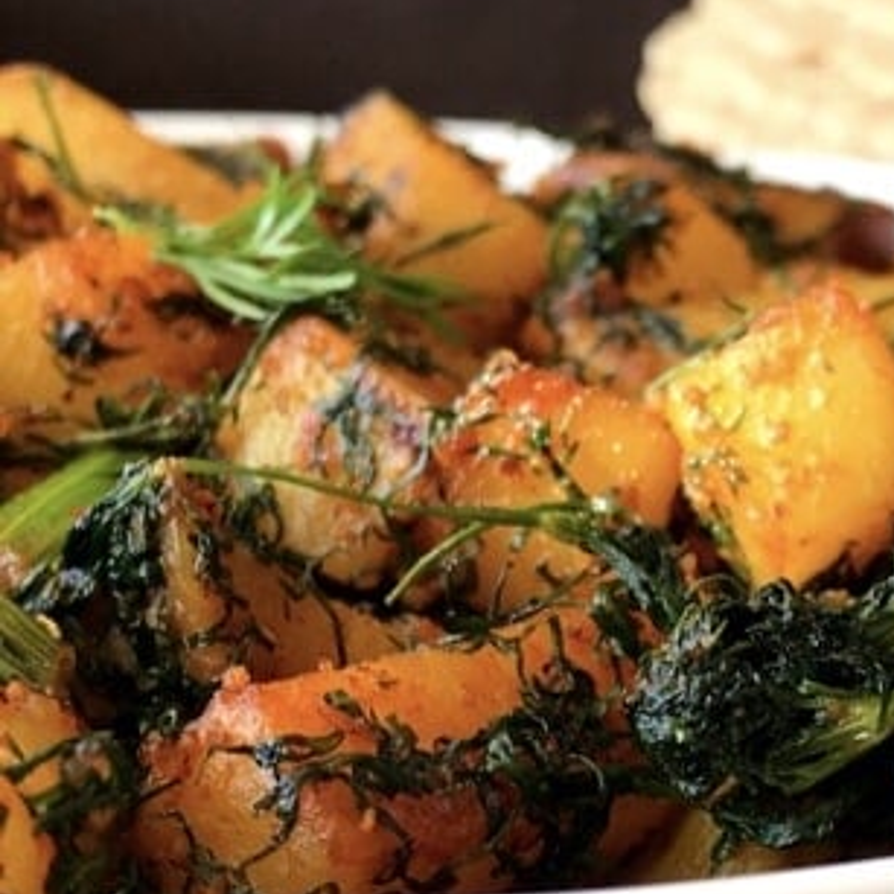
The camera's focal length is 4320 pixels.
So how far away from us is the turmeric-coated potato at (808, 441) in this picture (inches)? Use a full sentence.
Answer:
From where the picture was taken, the turmeric-coated potato at (808, 441) is about 12.6 inches away.
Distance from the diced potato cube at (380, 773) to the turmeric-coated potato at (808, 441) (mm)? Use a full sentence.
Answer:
The diced potato cube at (380, 773) lies at a distance from the turmeric-coated potato at (808, 441) of about 52 millimetres.
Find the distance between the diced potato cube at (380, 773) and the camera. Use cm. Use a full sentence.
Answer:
The range from the camera to the diced potato cube at (380, 773) is 28.3 centimetres.
